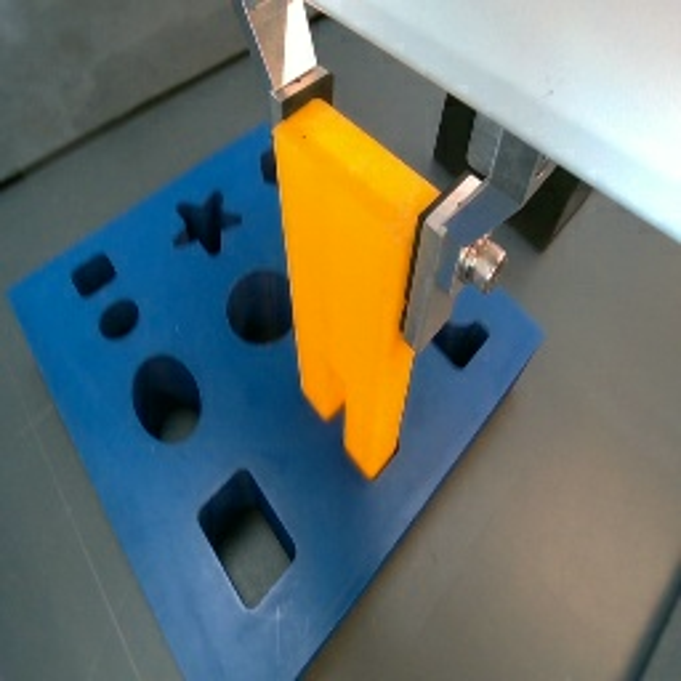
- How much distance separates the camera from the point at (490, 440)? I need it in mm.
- Approximately 268 mm.
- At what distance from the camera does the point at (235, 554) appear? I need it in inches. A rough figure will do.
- Approximately 9 in.
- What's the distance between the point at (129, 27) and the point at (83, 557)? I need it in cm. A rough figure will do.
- Approximately 35 cm.
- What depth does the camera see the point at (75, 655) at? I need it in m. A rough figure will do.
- Approximately 0.21 m.
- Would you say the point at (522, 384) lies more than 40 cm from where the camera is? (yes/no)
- No.
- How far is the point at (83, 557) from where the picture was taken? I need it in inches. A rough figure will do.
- Approximately 9 in.
